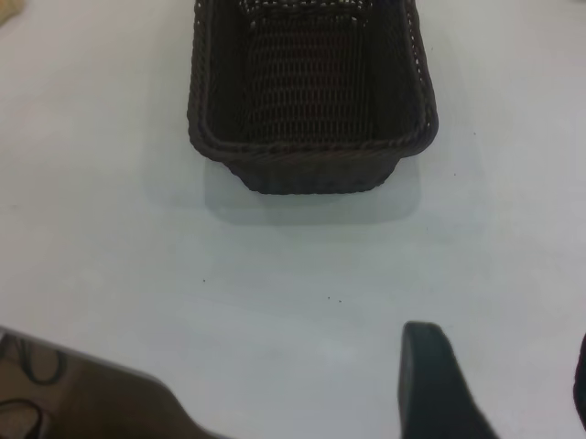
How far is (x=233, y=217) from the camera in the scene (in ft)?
1.644

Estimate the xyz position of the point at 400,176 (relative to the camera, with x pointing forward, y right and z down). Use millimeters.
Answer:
(526, 106, -45)

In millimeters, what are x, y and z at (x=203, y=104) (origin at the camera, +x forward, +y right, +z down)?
(434, -66, -93)

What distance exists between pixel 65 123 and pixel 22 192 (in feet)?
0.279

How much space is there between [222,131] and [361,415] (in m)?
0.249

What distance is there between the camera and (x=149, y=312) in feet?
1.487

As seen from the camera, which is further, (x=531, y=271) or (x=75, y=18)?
(x=75, y=18)

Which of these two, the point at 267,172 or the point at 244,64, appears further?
the point at 244,64

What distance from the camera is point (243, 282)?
18.41 inches

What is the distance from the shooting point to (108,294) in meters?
0.461

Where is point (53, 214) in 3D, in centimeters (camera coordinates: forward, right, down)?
(50.1, -20.9, -0.9)

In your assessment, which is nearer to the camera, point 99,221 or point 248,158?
point 248,158

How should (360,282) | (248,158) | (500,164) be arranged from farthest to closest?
(500,164)
(360,282)
(248,158)

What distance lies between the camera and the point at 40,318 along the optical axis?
1.475ft

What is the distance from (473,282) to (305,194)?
0.166 m

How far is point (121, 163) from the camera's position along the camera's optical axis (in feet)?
1.740

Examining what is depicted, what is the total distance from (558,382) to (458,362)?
7.5 centimetres

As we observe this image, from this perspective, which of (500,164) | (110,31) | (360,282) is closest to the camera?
(360,282)

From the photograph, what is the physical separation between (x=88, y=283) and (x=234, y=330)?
0.130m

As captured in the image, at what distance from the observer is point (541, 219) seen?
19.80 inches

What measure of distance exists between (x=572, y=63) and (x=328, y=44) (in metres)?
0.264

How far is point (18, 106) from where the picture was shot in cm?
56.6

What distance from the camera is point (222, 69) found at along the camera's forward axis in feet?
1.630
